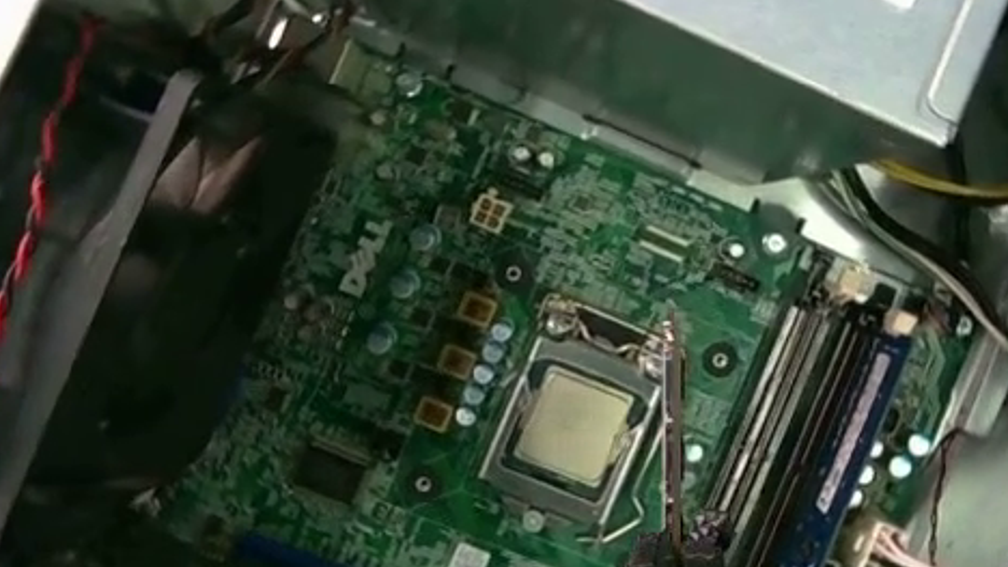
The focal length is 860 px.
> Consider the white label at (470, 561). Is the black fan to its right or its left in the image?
left
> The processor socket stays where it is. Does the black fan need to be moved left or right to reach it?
right
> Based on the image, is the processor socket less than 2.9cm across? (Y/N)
N
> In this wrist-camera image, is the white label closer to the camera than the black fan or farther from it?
farther
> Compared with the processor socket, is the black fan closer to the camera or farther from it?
closer
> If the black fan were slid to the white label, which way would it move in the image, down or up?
down
